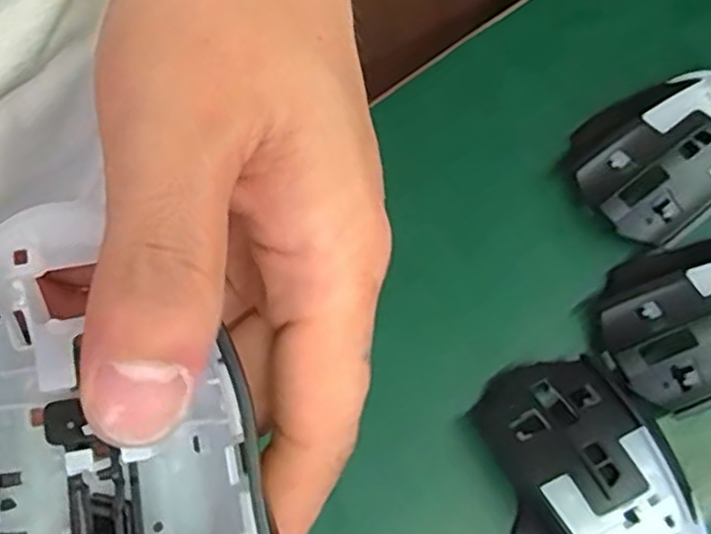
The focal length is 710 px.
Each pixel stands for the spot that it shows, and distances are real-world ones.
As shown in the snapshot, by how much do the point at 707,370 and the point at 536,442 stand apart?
0.083 m

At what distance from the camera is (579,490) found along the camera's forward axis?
0.297 m

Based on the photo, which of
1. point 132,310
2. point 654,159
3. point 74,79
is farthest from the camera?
point 654,159

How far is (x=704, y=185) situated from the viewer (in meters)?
0.349

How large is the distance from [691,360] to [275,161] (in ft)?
0.820

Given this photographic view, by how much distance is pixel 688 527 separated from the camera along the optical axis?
0.991 feet

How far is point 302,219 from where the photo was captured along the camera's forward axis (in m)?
0.147

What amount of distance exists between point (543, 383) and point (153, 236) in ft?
0.793

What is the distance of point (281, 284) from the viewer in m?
0.155

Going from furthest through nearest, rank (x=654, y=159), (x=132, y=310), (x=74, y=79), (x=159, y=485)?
(x=654, y=159)
(x=74, y=79)
(x=159, y=485)
(x=132, y=310)

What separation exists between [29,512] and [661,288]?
0.281m

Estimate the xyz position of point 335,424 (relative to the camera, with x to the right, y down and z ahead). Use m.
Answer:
(-0.005, 0.035, 0.158)

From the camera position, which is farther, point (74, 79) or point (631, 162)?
point (631, 162)

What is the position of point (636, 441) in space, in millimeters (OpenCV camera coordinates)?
(113, 71, 307)

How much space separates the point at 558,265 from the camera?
0.370m

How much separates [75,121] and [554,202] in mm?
239

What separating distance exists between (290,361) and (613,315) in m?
0.230

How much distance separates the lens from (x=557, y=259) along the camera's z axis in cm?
37.1

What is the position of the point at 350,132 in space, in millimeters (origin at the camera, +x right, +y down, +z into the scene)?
(-1, -30, 158)

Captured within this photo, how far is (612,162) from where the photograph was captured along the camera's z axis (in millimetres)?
363

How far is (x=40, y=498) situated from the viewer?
0.164 metres

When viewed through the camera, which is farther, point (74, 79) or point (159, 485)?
point (74, 79)

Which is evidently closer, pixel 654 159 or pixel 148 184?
pixel 148 184
